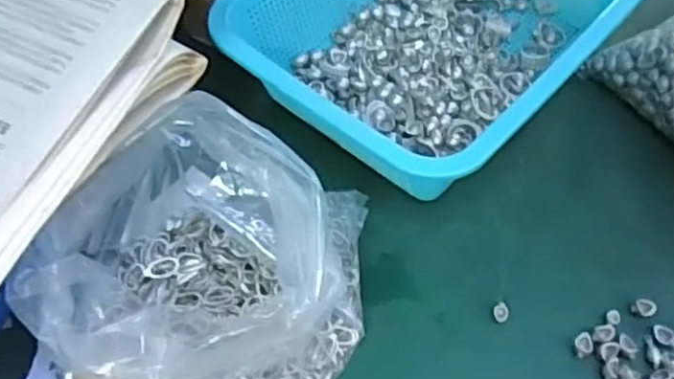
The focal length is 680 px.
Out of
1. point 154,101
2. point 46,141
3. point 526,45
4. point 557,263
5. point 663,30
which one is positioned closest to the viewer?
point 46,141

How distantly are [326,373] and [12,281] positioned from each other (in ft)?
0.507

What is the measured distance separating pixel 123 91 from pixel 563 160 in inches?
10.57

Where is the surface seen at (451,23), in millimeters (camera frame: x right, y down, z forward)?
(85, -119, 496)

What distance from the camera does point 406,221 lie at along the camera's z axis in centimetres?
41.5

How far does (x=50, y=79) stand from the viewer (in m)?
0.328

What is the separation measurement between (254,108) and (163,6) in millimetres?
118

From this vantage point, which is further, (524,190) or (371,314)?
(524,190)

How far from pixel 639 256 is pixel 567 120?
4.18 inches

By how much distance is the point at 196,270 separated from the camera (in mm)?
356

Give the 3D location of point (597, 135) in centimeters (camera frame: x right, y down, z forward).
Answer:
(17.7, -3.6, 44.6)

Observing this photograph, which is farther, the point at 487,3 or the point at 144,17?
the point at 487,3

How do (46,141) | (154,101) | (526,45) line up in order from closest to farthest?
(46,141) → (154,101) → (526,45)

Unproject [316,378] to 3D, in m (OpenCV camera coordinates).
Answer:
(-0.009, 0.099, 0.353)

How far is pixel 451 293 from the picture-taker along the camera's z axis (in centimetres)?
38.5

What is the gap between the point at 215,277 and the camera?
0.355 meters

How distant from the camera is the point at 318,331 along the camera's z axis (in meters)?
0.357

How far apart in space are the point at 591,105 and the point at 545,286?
146 mm

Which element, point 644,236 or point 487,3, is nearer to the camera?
point 644,236

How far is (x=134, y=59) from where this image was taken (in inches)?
13.15

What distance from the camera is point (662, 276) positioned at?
0.395 m

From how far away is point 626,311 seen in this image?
14.73 inches

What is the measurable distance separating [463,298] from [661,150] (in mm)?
177
